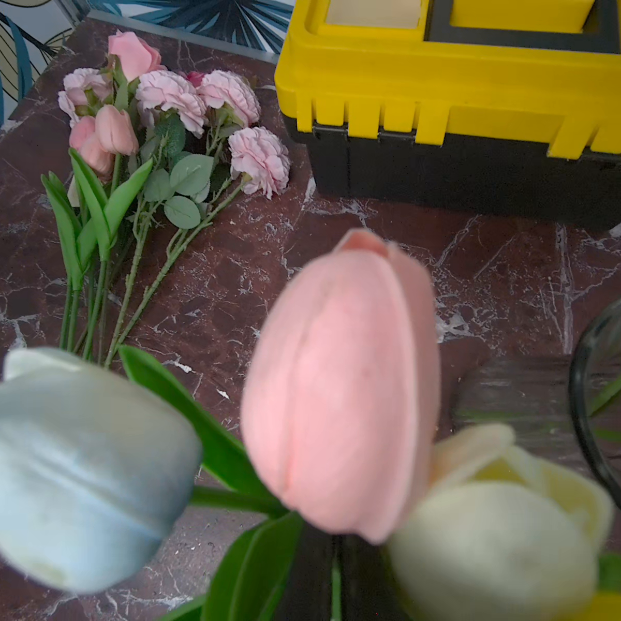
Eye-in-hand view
How far to go forward till I'm level with the coral-pink tulip at (113,123)? Answer in a sentence.
Answer:
Ignoring sideways offset, the coral-pink tulip at (113,123) is ahead of the fingertips along the tool axis by 32.5 centimetres.
Tell the distance of the fingers tips to the white tulip at (71,456). Answer in a sentence.
Answer:
The Euclidean distance from the gripper fingertips to the white tulip at (71,456) is 6.4 centimetres.
how much do we translate the arm in the plane at right angles to the fingers to target the coral-pink tulip at (113,123)
Answer in a sentence.
Answer:
In the plane normal to the approach direction, the tool must move to align with the coral-pink tulip at (113,123) by 22.6 centimetres to the left and 8.4 centimetres up.
